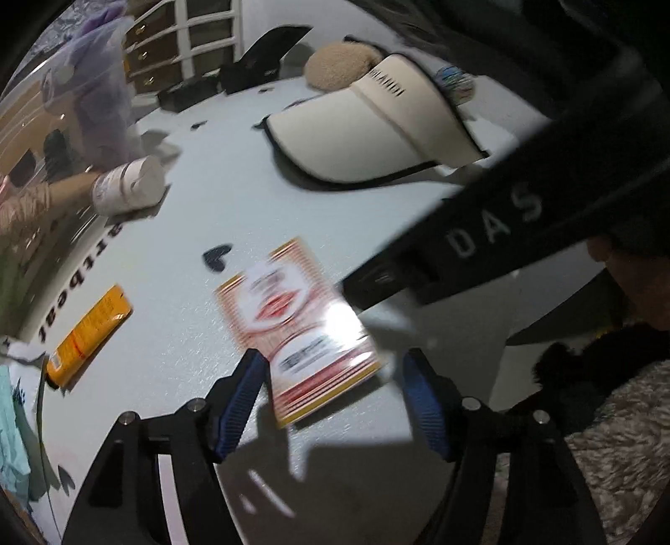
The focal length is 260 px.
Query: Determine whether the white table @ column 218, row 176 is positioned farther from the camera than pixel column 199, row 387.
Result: Yes.
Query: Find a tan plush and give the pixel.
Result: column 339, row 67
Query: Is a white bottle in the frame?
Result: Yes.
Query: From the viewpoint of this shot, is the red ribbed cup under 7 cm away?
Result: No red ribbed cup in view.
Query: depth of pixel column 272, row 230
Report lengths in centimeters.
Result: 19.1 cm.
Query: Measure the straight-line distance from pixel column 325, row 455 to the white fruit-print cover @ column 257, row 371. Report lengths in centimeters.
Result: White fruit-print cover not found.
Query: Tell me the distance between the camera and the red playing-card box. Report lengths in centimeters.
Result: 12.6 cm.
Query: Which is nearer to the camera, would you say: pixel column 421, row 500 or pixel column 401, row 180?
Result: Pixel column 421, row 500.
